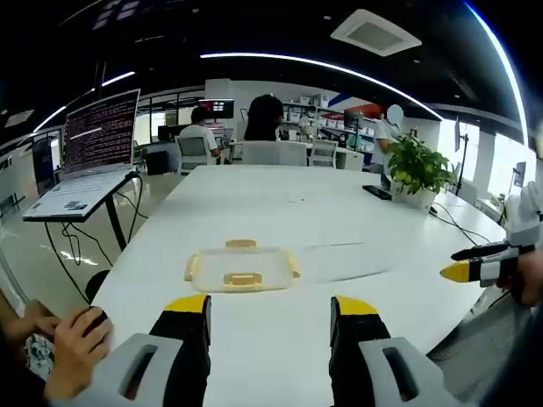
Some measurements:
1. What is the direct line distance between point (x=286, y=172) and point (x=228, y=59)? Answer in meters.
approximately 4.67 m
2. What's the range from the camera to point (x=286, y=172)? Answer in meters.
approximately 1.03 m
3. Need depth of point (x=176, y=112) from the camera. Answer in meters.
approximately 4.60 m
4. need distance point (x=375, y=88) to point (x=176, y=112)
Answer in meters.
approximately 6.21 m
5. Compared with point (x=347, y=181), is point (x=318, y=138) farther from the camera? (yes/no)
yes
